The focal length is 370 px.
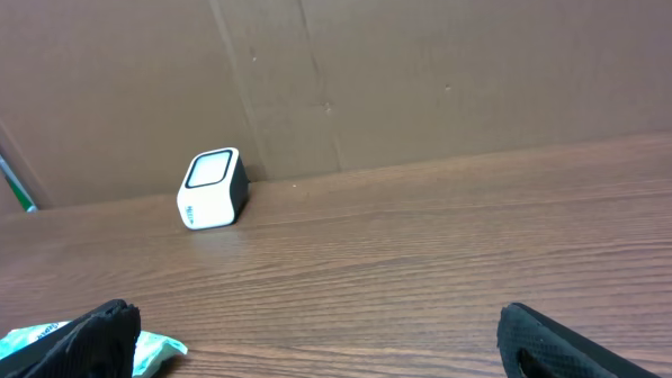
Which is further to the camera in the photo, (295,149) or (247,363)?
(295,149)

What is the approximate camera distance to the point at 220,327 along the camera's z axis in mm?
367

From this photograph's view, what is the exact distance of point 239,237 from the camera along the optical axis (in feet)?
1.72

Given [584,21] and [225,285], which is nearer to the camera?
[225,285]

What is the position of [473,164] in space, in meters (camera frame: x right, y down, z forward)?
(0.211, -0.037, 0.567)

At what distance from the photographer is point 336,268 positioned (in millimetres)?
414

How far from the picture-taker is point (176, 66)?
2.072 ft

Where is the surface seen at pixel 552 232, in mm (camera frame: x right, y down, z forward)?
(227, 46, 388)

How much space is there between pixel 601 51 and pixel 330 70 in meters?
0.38

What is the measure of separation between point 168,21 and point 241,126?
0.21 m

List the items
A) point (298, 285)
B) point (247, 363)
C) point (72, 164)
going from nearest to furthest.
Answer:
1. point (247, 363)
2. point (298, 285)
3. point (72, 164)

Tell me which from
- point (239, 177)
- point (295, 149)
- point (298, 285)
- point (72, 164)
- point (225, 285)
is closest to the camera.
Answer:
point (298, 285)

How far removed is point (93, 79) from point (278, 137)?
0.38 meters

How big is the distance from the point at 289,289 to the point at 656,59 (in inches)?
22.01

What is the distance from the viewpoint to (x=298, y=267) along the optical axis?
431mm

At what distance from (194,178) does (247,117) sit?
0.485ft

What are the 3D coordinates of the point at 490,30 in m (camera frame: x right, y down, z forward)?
(0.215, -0.221, 0.510)

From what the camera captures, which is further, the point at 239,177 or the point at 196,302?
the point at 239,177

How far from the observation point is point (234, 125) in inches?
26.16

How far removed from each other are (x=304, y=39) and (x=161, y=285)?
1.342 feet

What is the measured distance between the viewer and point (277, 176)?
69.9 centimetres

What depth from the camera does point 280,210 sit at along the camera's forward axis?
574 mm

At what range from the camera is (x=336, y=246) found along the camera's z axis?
451 millimetres
